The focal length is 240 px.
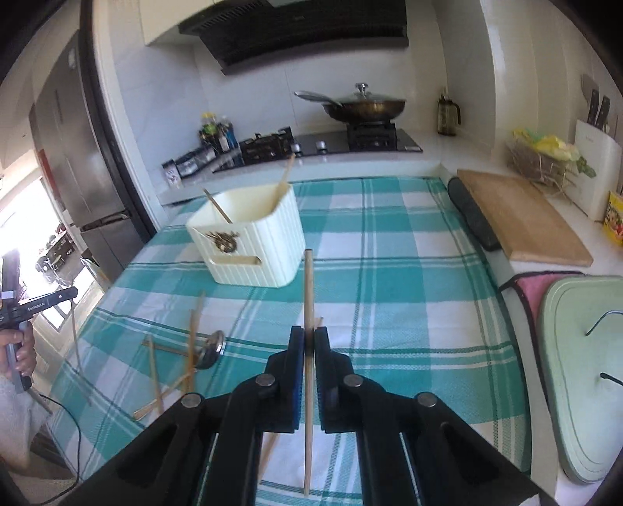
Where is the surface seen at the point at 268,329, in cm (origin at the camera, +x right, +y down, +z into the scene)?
(-5.4, 8.4, 32.3)

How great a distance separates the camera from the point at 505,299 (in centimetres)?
24.2

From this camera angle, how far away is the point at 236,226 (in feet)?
1.010

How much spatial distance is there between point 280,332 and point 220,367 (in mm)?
96

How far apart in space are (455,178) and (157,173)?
1.038 metres

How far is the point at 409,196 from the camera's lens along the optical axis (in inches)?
20.60

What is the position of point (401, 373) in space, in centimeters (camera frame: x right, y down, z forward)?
(10.7, 11.8, 23.9)

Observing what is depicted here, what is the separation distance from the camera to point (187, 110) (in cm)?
88.4

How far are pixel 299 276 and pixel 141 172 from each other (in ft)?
2.644

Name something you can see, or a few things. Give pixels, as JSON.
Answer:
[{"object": "thin black cable", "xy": [79, 441]}]

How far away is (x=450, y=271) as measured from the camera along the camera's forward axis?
329 millimetres

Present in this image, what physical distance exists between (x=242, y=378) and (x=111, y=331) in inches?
13.51

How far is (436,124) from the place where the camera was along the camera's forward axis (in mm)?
881

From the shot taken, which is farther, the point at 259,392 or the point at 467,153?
the point at 467,153

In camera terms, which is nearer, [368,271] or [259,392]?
[259,392]

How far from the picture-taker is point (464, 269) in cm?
32.3

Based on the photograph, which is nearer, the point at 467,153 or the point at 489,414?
the point at 489,414

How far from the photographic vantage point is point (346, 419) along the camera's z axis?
0.065 metres
